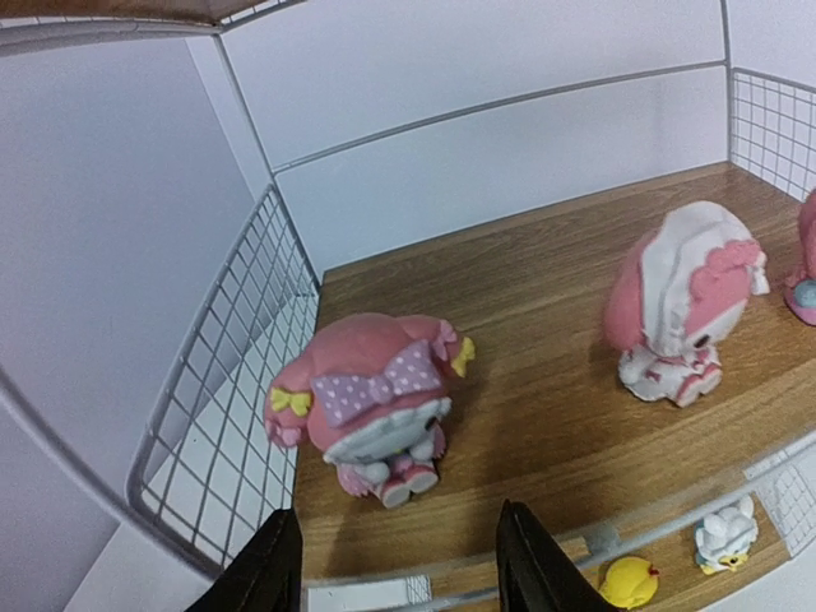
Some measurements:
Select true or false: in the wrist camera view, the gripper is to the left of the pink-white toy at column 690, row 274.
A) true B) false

A)

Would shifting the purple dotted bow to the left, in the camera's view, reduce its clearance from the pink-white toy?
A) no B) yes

A)

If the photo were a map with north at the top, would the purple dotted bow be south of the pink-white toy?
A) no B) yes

B)

